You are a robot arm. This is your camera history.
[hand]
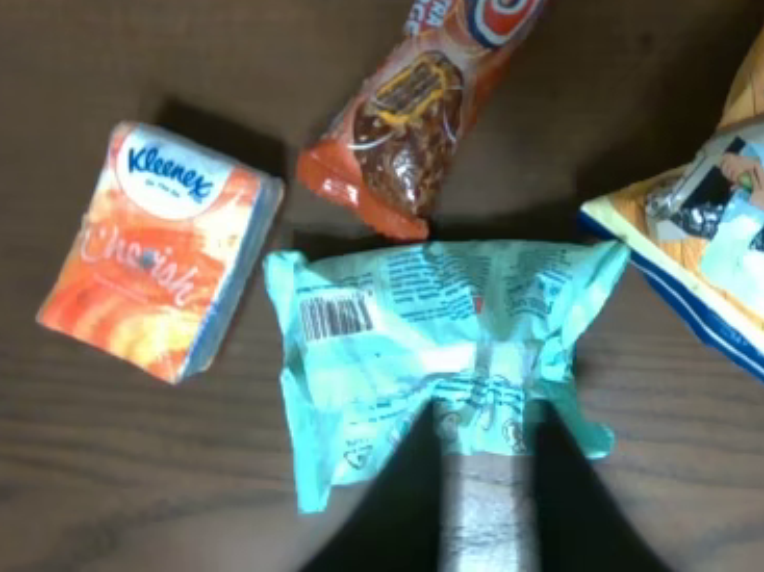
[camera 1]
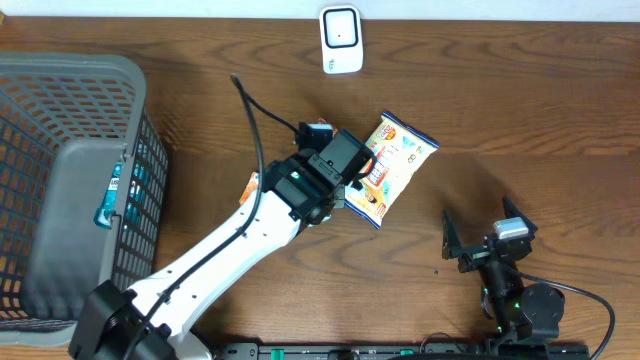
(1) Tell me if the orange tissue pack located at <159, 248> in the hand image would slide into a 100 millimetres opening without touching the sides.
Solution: yes
